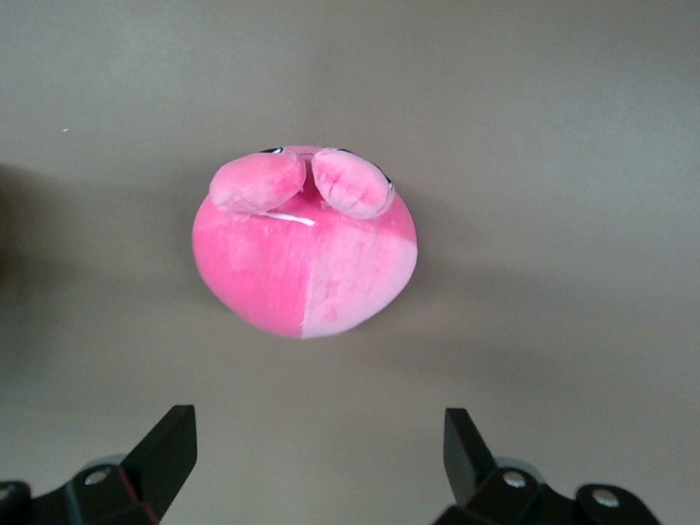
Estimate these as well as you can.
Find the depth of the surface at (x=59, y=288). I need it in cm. Close to 43.7 cm.
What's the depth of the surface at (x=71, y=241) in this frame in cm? I'd estimate 42.6 cm.
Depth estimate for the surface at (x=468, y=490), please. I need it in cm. Roughly 11.9 cm from the viewpoint.
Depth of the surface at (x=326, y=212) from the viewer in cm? Approximately 28.3 cm.
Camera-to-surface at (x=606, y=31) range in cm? The camera is 38.9 cm from the surface at (x=606, y=31).
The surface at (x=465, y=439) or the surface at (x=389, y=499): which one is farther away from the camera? The surface at (x=389, y=499) sits farther back.
